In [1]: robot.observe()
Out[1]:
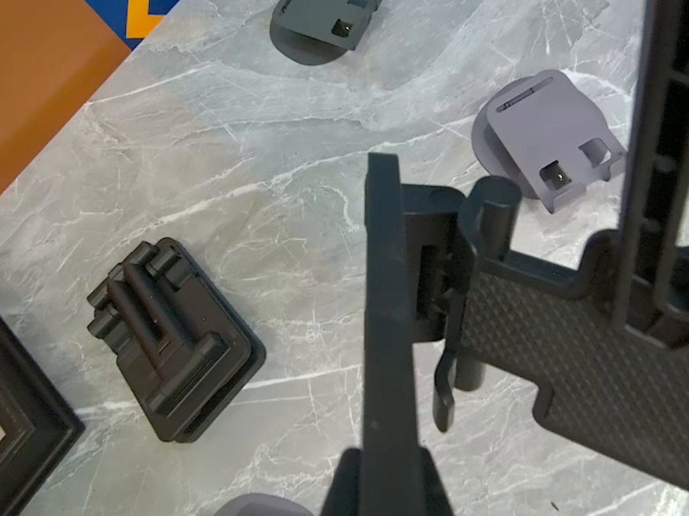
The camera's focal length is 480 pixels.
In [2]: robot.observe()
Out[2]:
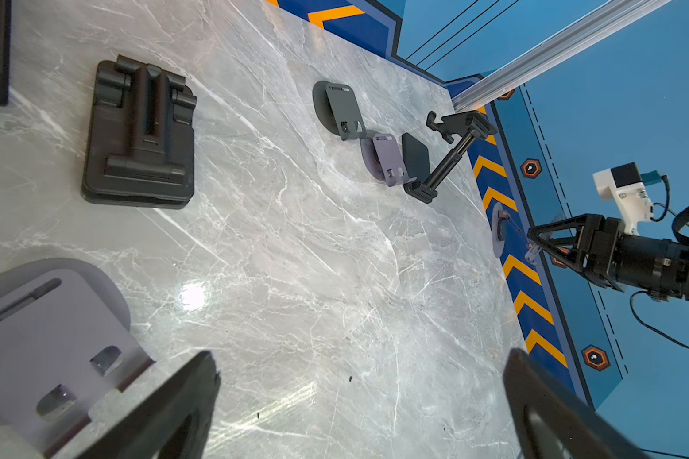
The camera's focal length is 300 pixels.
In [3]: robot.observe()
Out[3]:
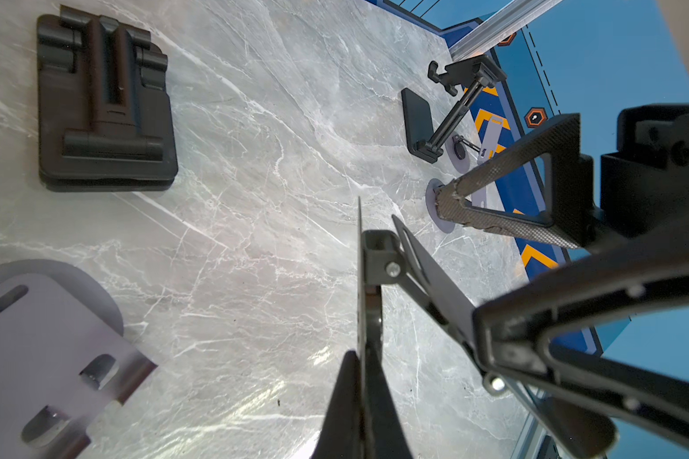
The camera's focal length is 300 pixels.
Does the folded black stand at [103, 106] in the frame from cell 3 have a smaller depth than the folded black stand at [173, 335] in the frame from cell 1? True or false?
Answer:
True.
